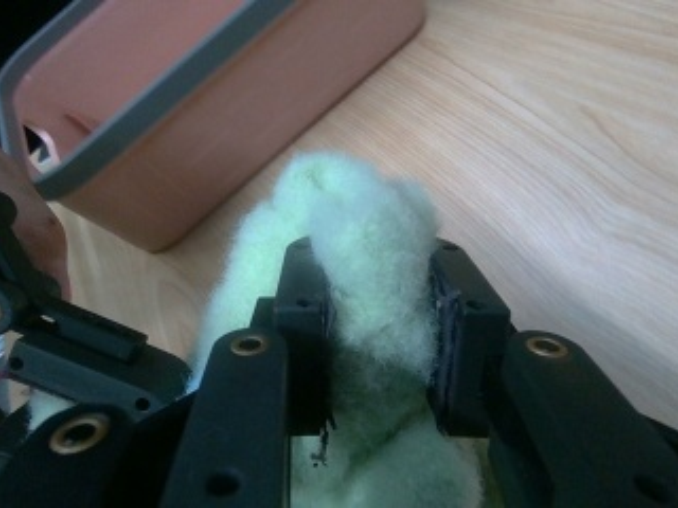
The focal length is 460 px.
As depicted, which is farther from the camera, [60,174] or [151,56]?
[151,56]

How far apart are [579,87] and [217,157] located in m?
0.194

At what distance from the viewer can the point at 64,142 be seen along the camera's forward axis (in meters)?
0.337

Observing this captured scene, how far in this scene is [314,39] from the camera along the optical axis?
254mm

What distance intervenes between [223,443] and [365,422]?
0.040 m

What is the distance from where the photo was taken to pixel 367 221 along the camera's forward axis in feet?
0.277

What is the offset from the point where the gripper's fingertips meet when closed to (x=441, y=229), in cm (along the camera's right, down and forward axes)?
(4.3, -1.8, 10.7)

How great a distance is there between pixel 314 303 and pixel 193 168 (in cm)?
21.1

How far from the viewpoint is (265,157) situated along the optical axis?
11.33 inches

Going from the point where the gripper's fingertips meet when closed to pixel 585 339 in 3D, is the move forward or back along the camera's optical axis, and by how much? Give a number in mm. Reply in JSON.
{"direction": "forward", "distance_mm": 61}

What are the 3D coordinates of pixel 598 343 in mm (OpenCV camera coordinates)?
(95, 33, 171)

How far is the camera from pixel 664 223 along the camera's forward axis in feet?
0.599

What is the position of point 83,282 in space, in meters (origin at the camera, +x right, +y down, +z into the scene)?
(-0.176, 0.020, 0.310)

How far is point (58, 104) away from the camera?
35.7 cm

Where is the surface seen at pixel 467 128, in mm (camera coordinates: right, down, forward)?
(67, -66, 244)

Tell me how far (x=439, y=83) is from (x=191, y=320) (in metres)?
0.196

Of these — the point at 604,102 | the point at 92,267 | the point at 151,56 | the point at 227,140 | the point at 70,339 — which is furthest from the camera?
the point at 151,56

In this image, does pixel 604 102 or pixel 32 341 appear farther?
pixel 604 102

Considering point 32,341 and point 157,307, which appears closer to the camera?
point 32,341

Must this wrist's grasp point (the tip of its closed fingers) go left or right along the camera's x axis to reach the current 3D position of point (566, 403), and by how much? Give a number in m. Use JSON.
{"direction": "right", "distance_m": 0.023}

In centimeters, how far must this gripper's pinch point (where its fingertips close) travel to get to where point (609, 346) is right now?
11.2

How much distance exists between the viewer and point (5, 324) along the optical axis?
0.079m

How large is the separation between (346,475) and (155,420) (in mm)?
41

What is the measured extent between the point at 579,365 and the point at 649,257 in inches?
5.57

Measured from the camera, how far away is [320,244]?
88 millimetres

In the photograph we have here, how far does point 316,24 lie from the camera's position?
249 millimetres

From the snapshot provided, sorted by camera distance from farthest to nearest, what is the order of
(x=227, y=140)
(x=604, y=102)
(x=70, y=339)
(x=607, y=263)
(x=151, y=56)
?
(x=151, y=56) > (x=227, y=140) > (x=604, y=102) > (x=607, y=263) > (x=70, y=339)
